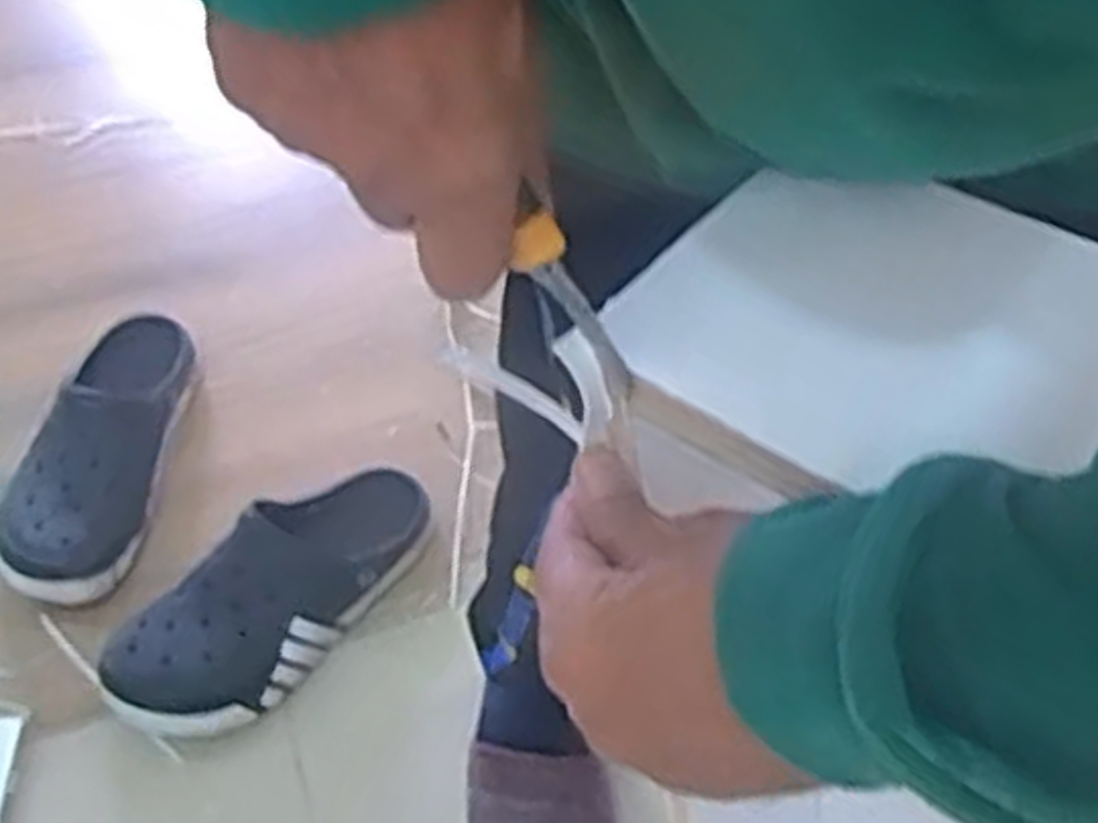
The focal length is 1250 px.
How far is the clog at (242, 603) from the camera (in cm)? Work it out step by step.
Endpoints: (137, 728), (405, 473)
Physical size: about 28.6 cm
Apparent size = sqrt((405 - 137)^2 + (728 - 473)^2) = 370 px
Depth = focal length * physical size / apparent size = 1250 * 28.6 / 370 = 96.6 cm
